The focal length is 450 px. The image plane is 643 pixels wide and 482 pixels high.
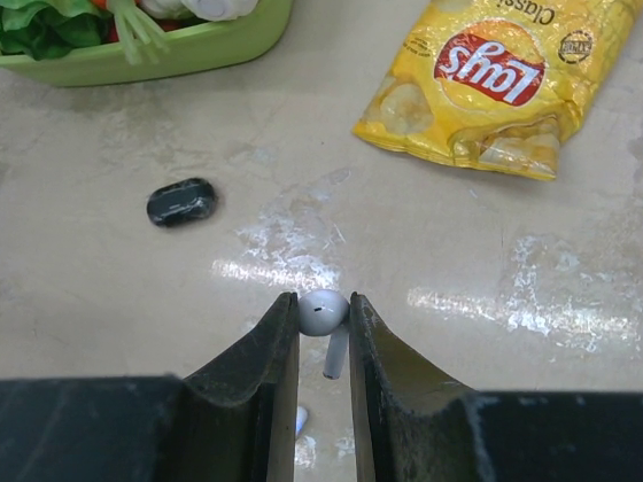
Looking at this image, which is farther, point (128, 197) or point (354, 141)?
point (128, 197)

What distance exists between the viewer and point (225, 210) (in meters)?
0.42

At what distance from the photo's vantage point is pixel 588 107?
13.82 inches

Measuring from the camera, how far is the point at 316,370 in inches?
14.22

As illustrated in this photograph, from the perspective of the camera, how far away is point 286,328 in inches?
4.30

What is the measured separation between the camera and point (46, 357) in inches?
16.98

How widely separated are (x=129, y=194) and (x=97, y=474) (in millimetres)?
464

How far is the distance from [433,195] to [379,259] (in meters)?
0.07

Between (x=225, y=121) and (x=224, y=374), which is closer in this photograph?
(x=224, y=374)

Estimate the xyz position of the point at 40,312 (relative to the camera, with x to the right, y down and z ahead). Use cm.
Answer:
(-27.8, 7.1, 44.6)

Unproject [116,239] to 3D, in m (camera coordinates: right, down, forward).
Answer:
(-0.201, -0.002, 0.444)

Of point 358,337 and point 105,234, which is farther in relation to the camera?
point 105,234

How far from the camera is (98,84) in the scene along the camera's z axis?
487mm

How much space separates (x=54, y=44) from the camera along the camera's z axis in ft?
1.32

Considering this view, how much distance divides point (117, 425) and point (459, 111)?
0.38m

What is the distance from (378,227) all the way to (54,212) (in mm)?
340

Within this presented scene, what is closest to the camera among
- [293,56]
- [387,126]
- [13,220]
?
[387,126]

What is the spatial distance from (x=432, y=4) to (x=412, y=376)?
0.40 meters

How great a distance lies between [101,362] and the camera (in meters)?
0.41

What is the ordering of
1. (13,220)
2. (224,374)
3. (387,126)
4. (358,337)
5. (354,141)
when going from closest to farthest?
(224,374)
(358,337)
(387,126)
(354,141)
(13,220)

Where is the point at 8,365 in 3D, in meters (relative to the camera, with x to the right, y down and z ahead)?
(-0.307, 0.122, 0.440)

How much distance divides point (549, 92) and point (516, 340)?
0.657 ft

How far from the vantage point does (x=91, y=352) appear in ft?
1.38
